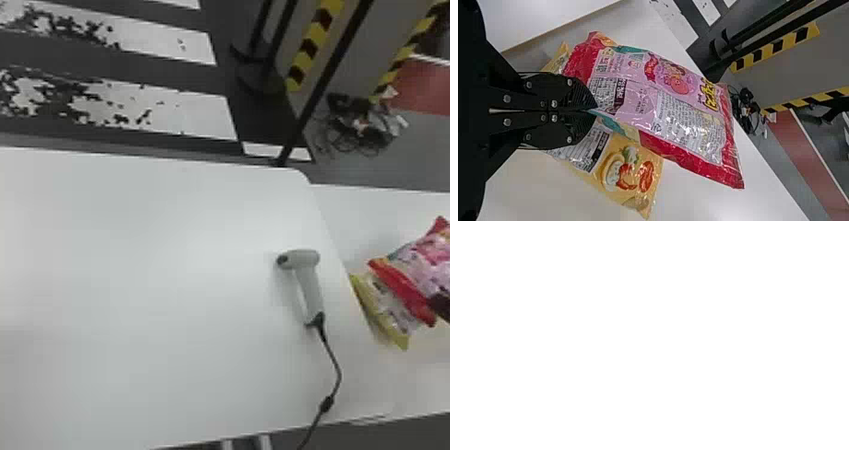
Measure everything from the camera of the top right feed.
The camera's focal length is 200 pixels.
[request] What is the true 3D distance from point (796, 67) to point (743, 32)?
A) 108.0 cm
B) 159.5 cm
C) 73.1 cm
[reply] C
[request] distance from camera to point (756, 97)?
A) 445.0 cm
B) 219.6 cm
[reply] B
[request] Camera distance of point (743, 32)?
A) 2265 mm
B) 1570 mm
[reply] A
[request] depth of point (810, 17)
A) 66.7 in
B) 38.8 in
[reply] B
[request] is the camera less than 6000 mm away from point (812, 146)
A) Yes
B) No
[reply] A
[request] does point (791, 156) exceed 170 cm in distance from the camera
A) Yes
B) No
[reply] A
